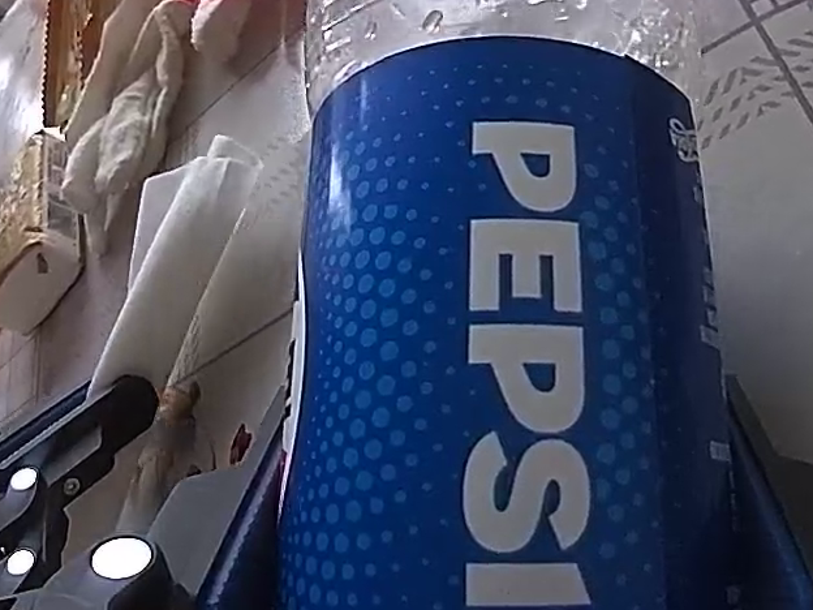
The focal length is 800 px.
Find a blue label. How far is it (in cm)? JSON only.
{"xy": [506, 528], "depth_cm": 7.7}
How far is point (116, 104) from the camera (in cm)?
28.0
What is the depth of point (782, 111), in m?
0.144
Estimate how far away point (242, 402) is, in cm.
20.3
